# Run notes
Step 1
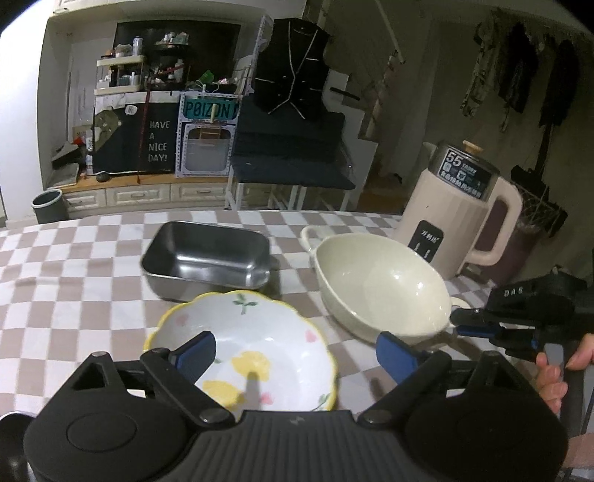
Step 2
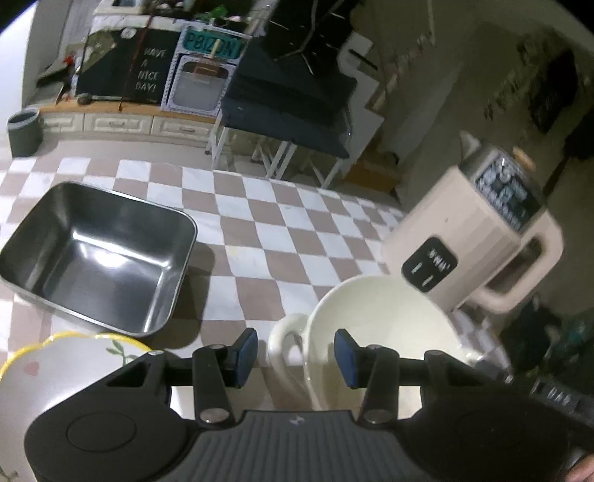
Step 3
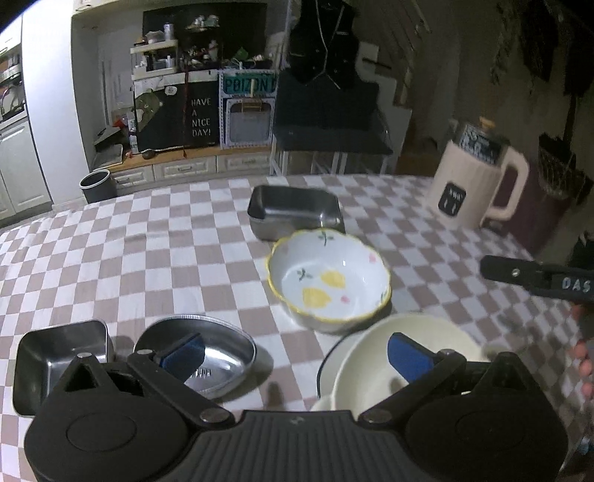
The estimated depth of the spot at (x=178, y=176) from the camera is 1.799 meters.
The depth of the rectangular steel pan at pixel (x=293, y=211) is 0.452 meters.
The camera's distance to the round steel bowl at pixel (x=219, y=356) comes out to 0.268 meters.
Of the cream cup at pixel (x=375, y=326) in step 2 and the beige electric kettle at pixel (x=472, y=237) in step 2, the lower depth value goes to the cream cup.
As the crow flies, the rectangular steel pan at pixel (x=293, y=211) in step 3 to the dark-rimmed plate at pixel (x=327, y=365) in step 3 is 0.282 meters.
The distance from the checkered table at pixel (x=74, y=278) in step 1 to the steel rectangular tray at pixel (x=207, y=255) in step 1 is 0.175 meters.
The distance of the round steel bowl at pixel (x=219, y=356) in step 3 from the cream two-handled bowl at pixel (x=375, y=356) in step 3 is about 0.154 meters.
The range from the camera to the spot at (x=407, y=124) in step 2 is 2.220 meters.
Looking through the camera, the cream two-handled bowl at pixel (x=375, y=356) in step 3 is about 0.241 meters away.
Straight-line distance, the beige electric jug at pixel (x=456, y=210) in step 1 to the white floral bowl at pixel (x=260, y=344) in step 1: 0.334 meters.
